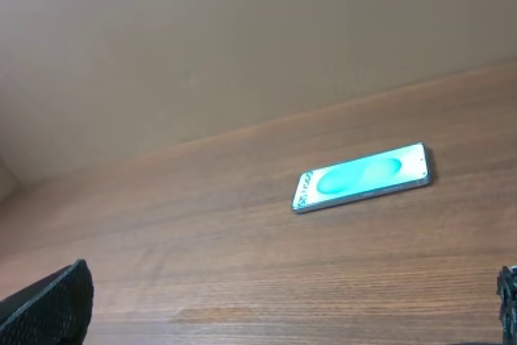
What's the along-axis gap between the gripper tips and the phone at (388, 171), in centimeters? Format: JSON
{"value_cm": 30.7}
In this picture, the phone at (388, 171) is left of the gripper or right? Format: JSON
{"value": "right"}
